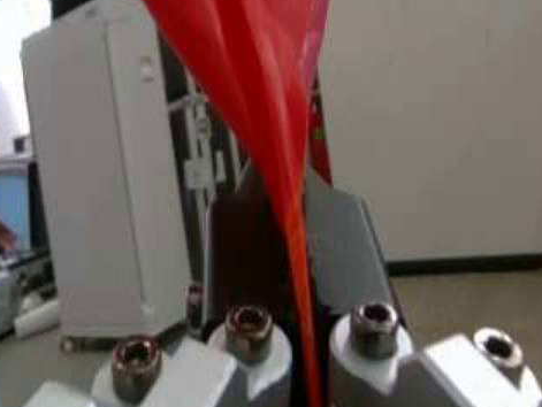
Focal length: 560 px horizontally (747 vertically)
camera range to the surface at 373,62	2312 millimeters
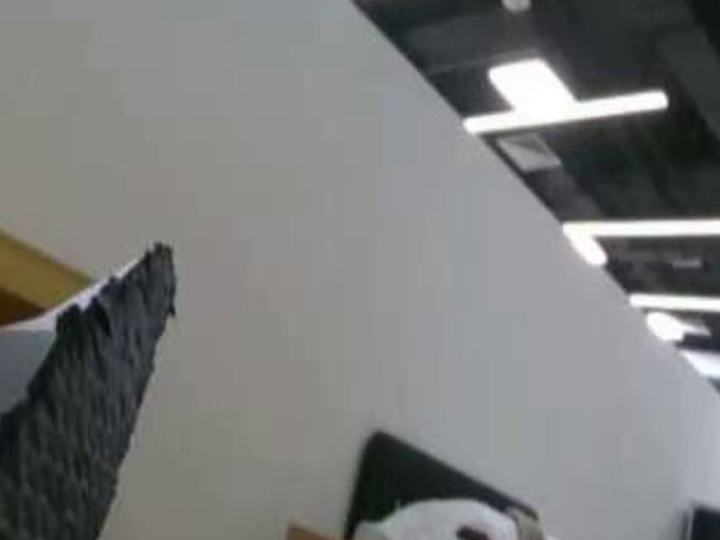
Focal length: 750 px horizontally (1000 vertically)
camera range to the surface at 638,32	5145 millimeters
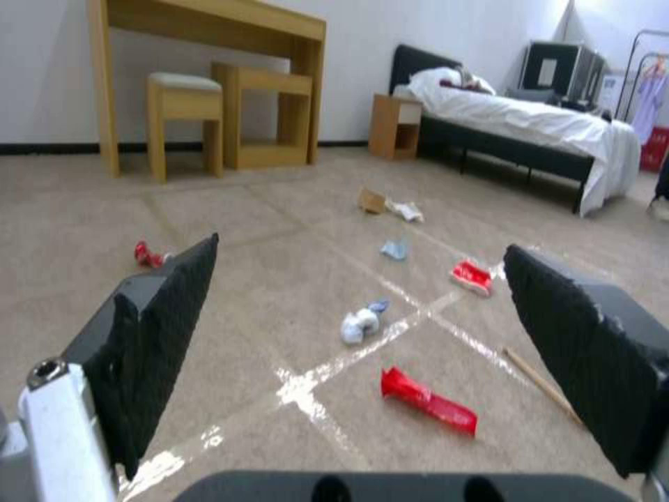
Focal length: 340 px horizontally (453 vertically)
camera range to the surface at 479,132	3017 millimeters
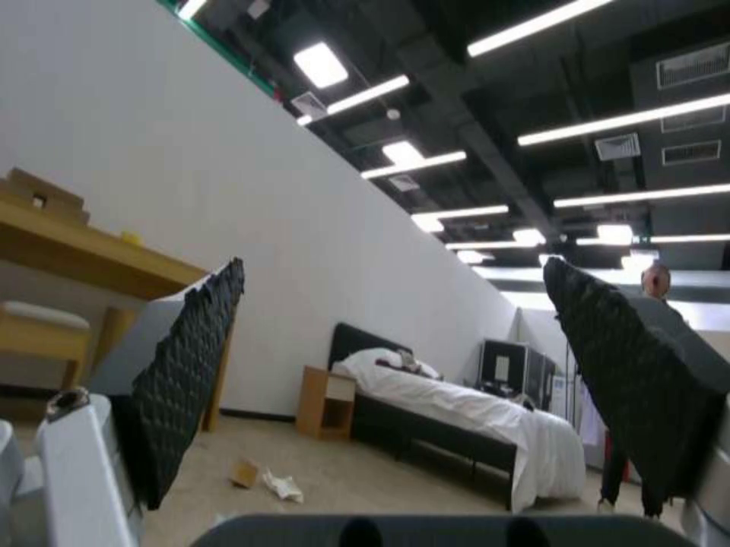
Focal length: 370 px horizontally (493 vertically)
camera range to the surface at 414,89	5268 millimeters
